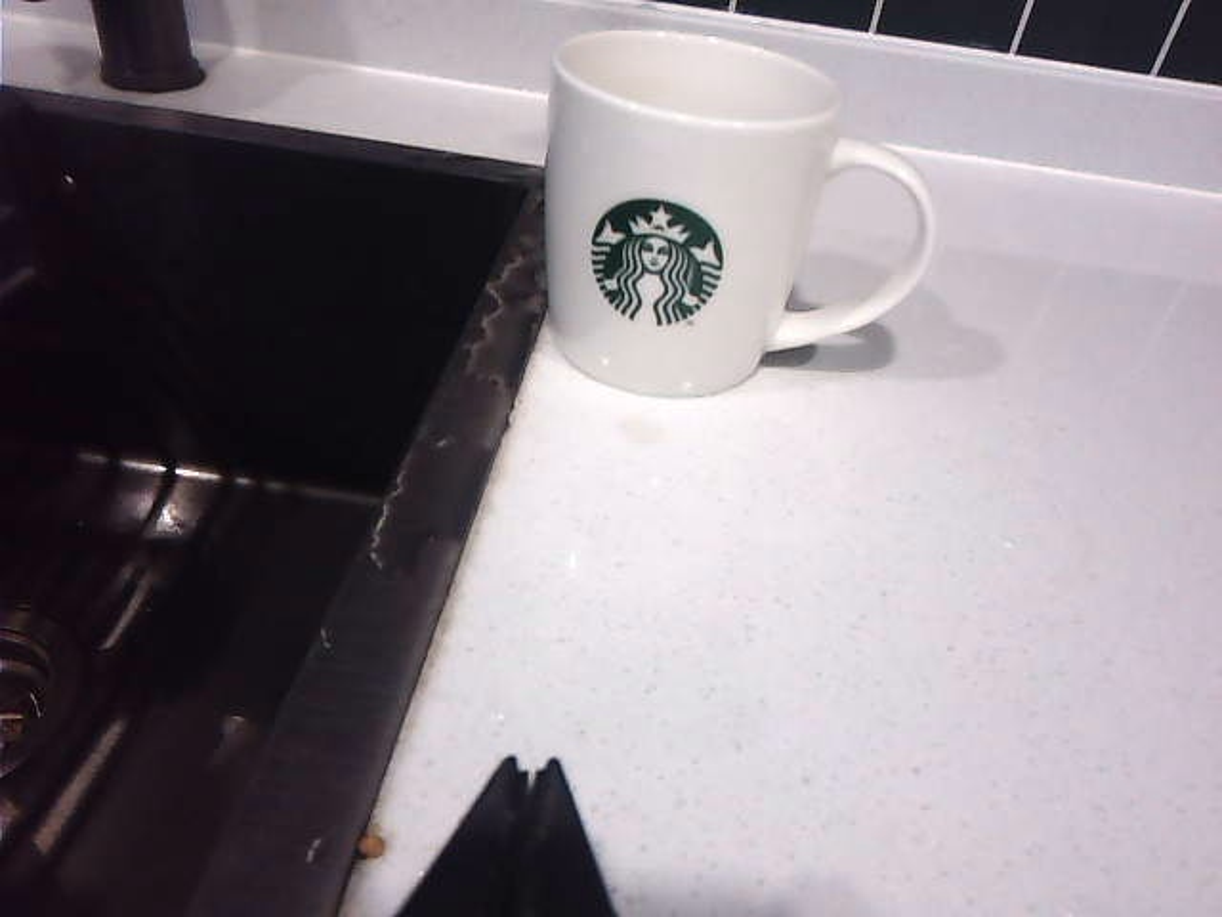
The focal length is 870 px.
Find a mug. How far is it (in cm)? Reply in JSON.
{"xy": [694, 144], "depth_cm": 23.3}
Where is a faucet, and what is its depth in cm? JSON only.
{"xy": [142, 33], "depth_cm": 42.6}
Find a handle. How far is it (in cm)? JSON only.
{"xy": [799, 329], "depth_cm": 29.1}
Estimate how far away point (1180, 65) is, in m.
0.475
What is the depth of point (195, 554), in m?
0.468
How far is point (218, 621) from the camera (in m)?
0.438
